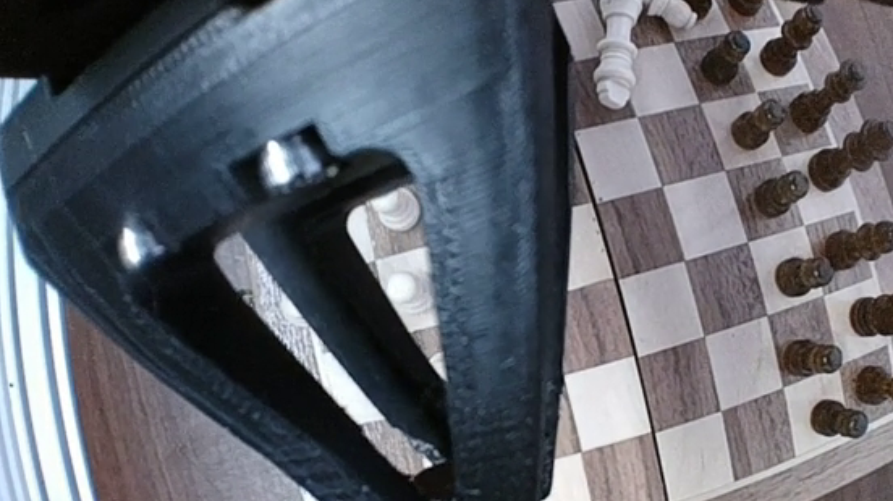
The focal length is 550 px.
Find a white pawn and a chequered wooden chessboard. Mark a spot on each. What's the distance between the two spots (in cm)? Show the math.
White pawn: at (405, 286), depth ≈ 21.2 cm
Chequered wooden chessboard: at (689, 443), depth ≈ 19.3 cm
Offset across the image ≈ 12.6 cm
Depth offset = 21.2 - 19.3 = 1.9 cm
Distance = √(offset across the image² + depth offset²) = √(12.6² + 1.9²) = 12.7 cm
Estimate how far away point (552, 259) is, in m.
0.05
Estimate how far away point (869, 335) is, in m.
0.18
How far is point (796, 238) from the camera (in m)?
0.20
